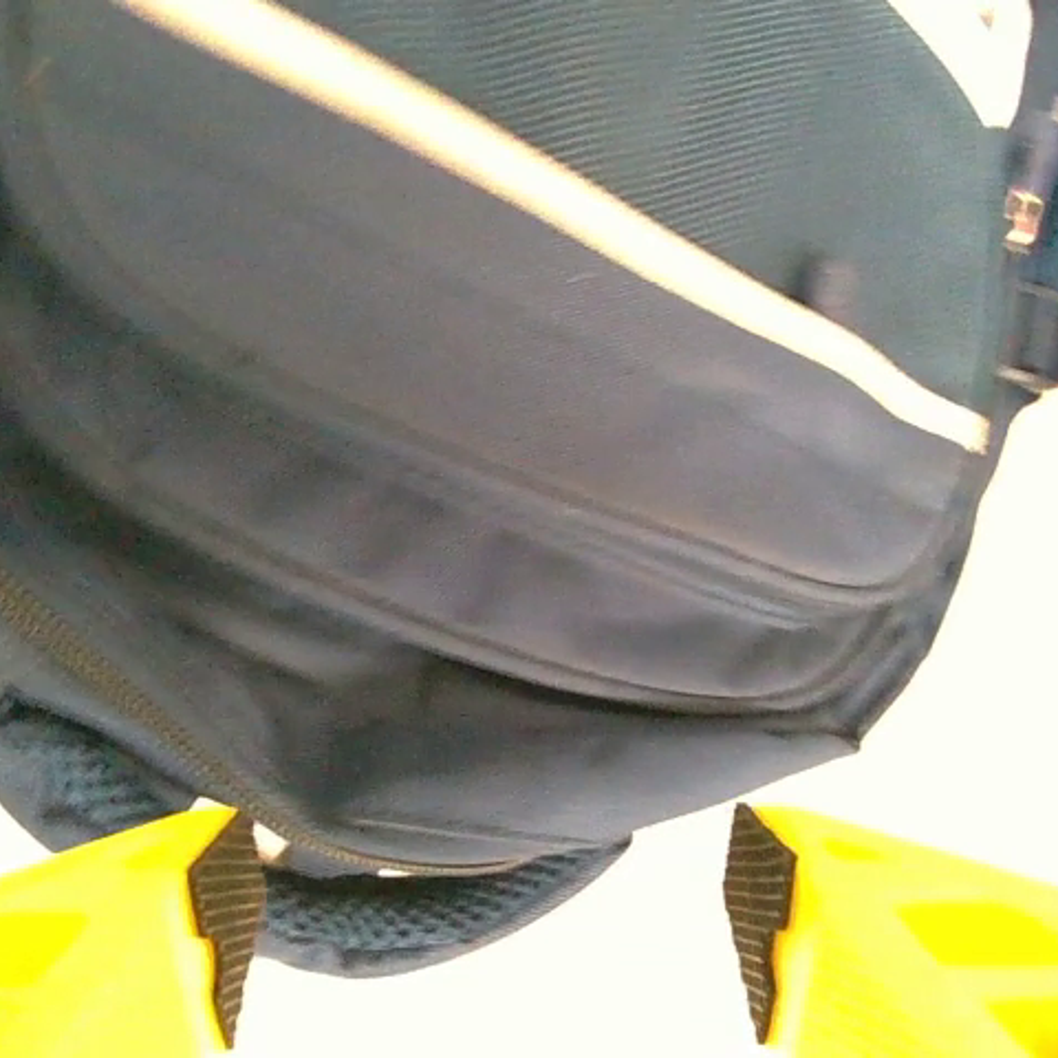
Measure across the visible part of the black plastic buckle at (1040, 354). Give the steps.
True size ≈ 3.4 cm
Endpoints: (1031, 393), (1056, 292)
Size in pixels = √((1056 - 1031)² + (393 - 292)²) = 104 px
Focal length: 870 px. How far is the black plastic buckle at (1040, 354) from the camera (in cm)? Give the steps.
Distance = focal length · true size / size in pixels = 870 · 3.4 / 104 = 28.4 cm
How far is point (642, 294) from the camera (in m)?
0.176
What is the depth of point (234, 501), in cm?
15.7
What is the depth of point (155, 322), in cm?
14.6
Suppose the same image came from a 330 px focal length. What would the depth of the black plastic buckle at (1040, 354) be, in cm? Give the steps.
Distance = focal length · true size / size in pixels = 330 · 3.4 / 104 = 10.8 cm
